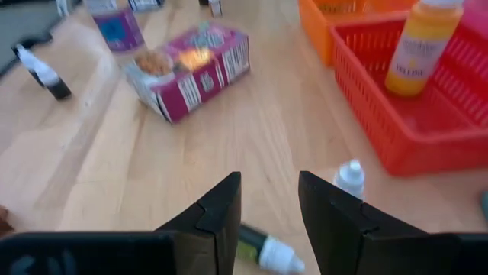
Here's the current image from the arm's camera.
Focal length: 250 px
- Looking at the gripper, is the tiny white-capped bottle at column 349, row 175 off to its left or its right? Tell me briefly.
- The tiny white-capped bottle at column 349, row 175? right.
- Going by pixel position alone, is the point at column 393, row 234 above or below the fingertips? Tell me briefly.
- In the frame, the point at column 393, row 234 is below the fingertips.
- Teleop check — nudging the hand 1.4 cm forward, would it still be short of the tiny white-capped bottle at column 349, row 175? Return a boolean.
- True
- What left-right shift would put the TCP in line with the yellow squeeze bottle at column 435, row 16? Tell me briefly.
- Roughly 13.1 cm right.
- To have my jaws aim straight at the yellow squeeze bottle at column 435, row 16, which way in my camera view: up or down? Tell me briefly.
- Up.
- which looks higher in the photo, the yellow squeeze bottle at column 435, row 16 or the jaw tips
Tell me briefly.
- In the photo, the yellow squeeze bottle at column 435, row 16 appears higher than the jaw tips.
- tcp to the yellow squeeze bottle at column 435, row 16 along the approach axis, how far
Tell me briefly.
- Roughly 10.7 cm.
